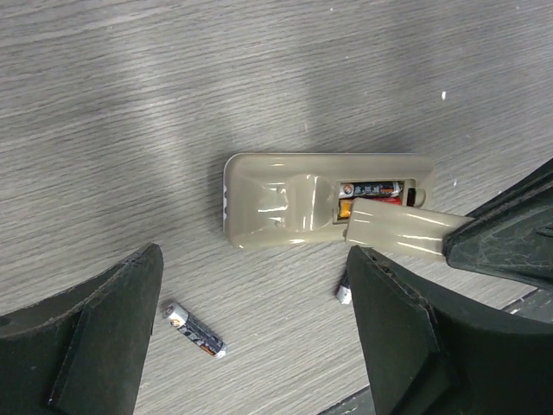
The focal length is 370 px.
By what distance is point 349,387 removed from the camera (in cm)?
26.6

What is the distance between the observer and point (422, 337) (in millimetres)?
84

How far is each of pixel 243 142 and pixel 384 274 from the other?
111 millimetres

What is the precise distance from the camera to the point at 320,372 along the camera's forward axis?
9.90 inches

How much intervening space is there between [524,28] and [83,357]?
12.60 inches

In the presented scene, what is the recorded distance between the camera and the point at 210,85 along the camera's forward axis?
0.594 feet

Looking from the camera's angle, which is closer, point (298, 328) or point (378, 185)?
point (378, 185)

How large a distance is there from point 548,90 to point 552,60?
0.02 meters

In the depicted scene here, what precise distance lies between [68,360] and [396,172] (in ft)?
0.61

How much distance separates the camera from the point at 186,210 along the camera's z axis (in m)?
0.19

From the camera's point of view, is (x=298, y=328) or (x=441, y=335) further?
(x=298, y=328)

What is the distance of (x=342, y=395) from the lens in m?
0.27

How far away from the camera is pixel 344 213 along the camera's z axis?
206 millimetres

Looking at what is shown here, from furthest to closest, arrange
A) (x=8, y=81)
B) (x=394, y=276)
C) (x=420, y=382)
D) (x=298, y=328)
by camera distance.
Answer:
(x=298, y=328), (x=8, y=81), (x=394, y=276), (x=420, y=382)

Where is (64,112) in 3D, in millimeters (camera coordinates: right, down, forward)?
(-92, -41, 158)

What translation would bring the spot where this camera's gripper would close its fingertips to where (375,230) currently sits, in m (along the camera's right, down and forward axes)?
(0.052, -0.008, 0.023)

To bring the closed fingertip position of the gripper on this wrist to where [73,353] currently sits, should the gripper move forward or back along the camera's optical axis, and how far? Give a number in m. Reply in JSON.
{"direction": "back", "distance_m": 0.073}

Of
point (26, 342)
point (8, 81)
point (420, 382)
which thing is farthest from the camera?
point (8, 81)

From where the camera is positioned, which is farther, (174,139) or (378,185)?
(378,185)

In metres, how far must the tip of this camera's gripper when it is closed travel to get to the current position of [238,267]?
0.06

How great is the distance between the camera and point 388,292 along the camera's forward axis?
0.346ft

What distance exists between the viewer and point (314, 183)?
0.633ft

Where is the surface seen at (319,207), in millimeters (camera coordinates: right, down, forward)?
(22, 0, 197)

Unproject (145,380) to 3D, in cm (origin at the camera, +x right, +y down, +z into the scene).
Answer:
(-7.2, 9.5, 20.1)

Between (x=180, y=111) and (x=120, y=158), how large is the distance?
0.04 meters

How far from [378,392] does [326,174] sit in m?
0.11

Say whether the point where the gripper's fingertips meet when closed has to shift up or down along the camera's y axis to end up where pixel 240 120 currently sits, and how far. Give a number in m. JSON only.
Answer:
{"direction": "up", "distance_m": 0.063}
